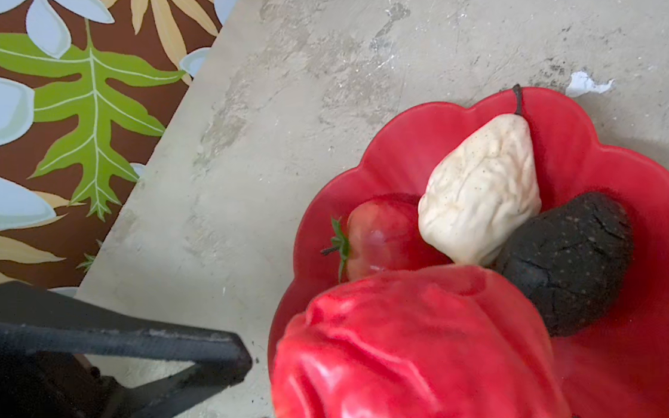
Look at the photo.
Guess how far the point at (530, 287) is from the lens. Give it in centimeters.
approx. 18.5cm
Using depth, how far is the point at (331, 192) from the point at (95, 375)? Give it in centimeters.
approx. 17.9cm
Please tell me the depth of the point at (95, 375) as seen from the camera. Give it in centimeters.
approx. 16.7cm
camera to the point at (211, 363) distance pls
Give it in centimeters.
approx. 14.0cm
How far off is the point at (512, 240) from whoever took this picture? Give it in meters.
approx. 0.201m
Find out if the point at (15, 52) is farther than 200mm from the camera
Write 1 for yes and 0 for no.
1
